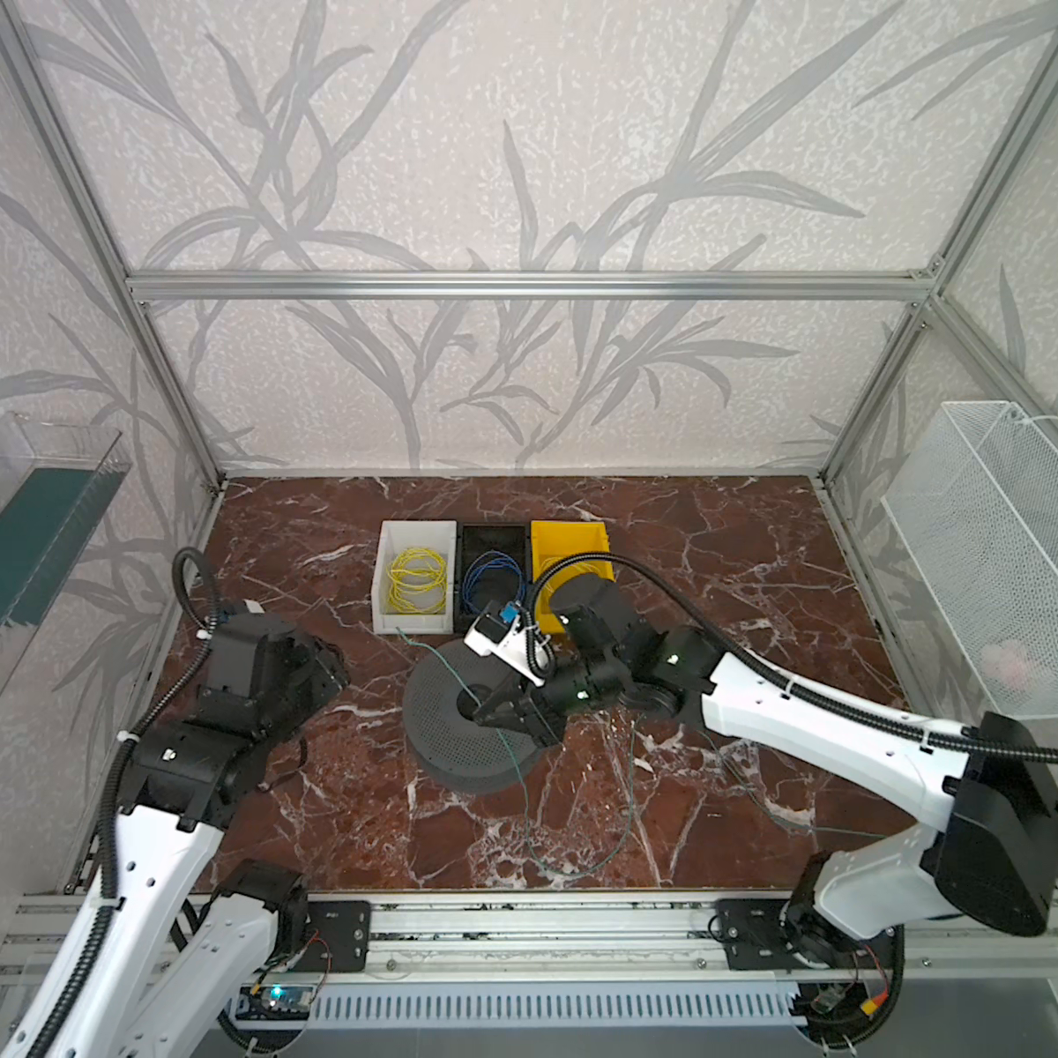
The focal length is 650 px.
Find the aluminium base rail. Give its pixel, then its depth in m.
(414, 938), 0.765 m
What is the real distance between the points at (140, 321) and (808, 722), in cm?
102.9
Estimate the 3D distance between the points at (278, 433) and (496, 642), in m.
0.739
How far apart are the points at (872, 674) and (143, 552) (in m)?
1.156
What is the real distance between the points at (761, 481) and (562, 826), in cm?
75.4
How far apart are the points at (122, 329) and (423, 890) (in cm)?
90.7
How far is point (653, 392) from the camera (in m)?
1.154
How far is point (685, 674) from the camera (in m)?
0.554
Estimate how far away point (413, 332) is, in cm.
105.4
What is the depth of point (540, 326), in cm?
104.7
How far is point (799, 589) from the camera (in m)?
1.079
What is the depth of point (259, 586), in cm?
107.8
